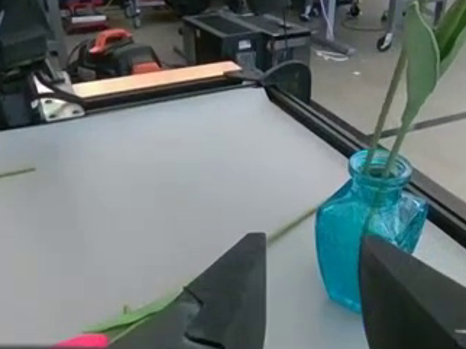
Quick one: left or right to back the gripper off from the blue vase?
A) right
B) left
B
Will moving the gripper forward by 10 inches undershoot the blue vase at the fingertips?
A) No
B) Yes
A
